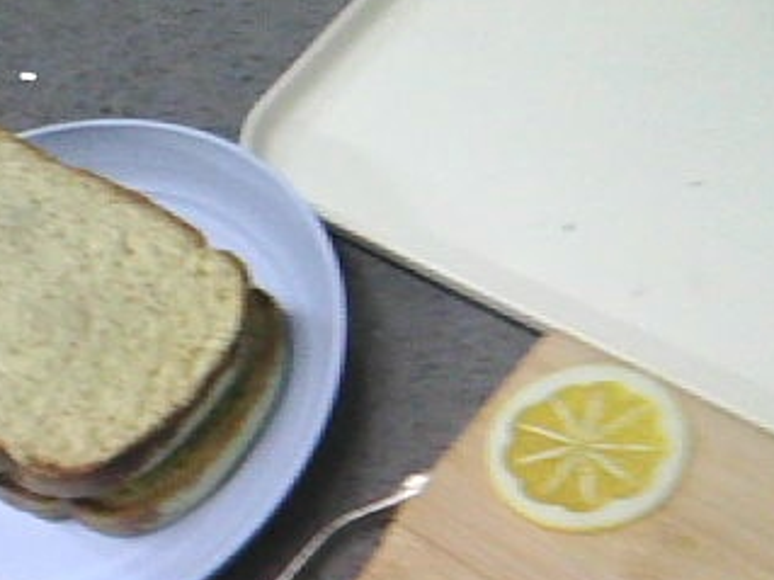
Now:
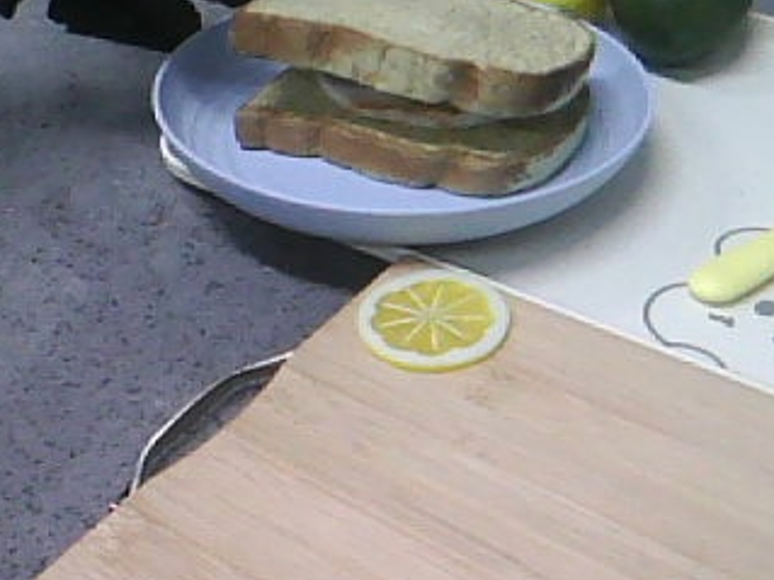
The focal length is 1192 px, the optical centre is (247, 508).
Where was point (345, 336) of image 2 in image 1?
[473, 476]
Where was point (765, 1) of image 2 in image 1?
out of view
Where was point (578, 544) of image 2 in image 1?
out of view
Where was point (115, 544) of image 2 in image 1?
out of view
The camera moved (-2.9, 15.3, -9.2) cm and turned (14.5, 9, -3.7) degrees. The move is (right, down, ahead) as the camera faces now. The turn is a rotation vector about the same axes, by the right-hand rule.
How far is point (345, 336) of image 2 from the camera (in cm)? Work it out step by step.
In image 1: (473, 476)
Lens distortion: small
Corrected for the turn = (473, 476) rotated by (-14.5, -9, 3.7) degrees = (277, 790)
Shift in y = 790 - 336 = 454 px
Pixels from centre = 790 - 508 = 282 px
Depth = (focal length · move down - pixels from centre · move ahead) / shift = (1192 · 15.3 - 282 · (-9.2)) / 454 = (18237.6 - (-2594.4)) / 454 = 20832 / 454 = 45.9 cm
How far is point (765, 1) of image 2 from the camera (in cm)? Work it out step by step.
In image 1: out of view, so can't triangulate
Depth ≈ 65.8 cm
